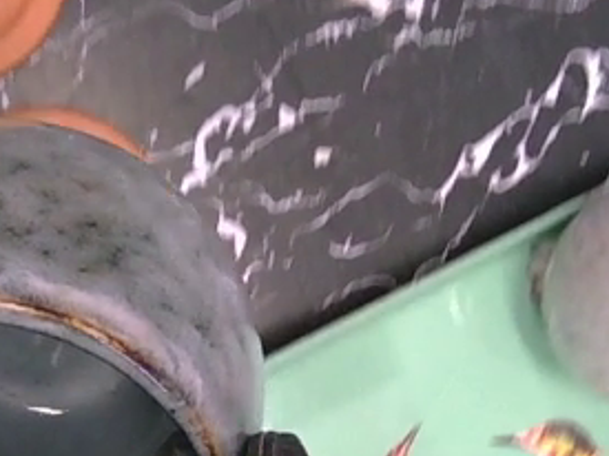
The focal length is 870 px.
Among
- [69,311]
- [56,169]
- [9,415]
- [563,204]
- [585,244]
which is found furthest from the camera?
[563,204]

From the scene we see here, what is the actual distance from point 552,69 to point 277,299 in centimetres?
15.4

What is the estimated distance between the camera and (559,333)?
0.362 m

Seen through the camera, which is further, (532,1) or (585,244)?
(532,1)

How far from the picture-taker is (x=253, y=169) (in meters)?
0.348

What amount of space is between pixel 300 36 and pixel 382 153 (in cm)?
5.7

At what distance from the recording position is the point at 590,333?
0.345 m

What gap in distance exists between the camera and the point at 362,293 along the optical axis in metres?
0.367

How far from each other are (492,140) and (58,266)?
287 millimetres

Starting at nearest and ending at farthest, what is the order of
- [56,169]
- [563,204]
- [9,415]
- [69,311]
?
[69,311]
[56,169]
[9,415]
[563,204]

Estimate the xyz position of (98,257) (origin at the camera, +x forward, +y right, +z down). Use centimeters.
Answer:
(12.7, -3.0, 0.4)

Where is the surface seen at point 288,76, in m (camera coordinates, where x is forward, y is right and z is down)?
(0.350, -0.006, -0.058)

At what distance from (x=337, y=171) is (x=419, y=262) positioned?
5.4 cm

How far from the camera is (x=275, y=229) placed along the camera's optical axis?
35.3cm

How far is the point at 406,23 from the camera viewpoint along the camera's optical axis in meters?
0.364

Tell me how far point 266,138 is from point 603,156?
0.156 metres

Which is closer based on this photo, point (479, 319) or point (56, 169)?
point (56, 169)

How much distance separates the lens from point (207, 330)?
136mm

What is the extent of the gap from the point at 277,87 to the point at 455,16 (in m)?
0.081

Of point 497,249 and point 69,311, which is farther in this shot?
point 497,249

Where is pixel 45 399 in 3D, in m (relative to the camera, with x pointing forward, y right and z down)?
(0.197, -0.060, 0.040)

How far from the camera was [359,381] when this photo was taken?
14.35 inches

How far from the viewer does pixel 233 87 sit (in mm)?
343
